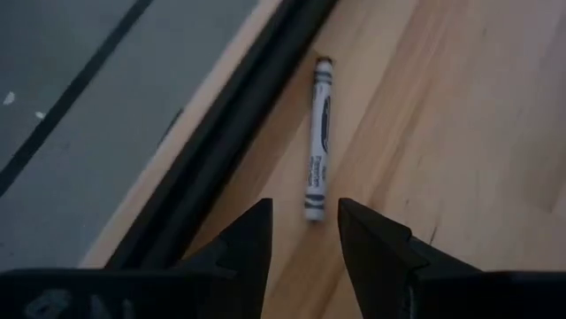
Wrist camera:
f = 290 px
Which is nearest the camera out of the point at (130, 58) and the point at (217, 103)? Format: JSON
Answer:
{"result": "point at (217, 103)"}
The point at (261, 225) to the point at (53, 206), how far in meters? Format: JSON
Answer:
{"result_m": 0.973}
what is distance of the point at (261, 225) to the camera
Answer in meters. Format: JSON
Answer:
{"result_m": 0.079}
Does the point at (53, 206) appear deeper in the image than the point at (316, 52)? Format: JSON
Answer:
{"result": true}
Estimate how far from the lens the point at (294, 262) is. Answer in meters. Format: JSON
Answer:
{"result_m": 0.121}
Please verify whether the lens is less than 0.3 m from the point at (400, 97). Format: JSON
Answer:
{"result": true}
